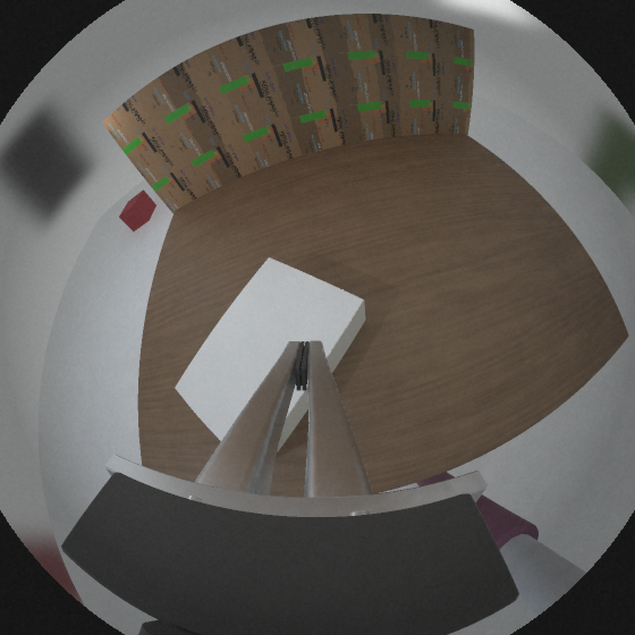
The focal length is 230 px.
Question: Tell me whether the box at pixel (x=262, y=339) is left or right of the end effector.
Answer: left

Question: The spot at pixel (x=378, y=263) - up or down from the gripper's centerline in the wrist image?
Answer: up

Question: As seen by the hand camera, should the hand move up or down to line up on the spot at pixel (x=253, y=281)?
Answer: up

Question: Which side of the fingers is the spot at pixel (x=253, y=281) on, and how far over? Give it in centimetres.
Answer: left 7.9 centimeters

Question: Could you work out how far sideways the hand has to go to line up with the spot at pixel (x=286, y=330)? Give it in centimetres.
Answer: left 2.8 centimeters

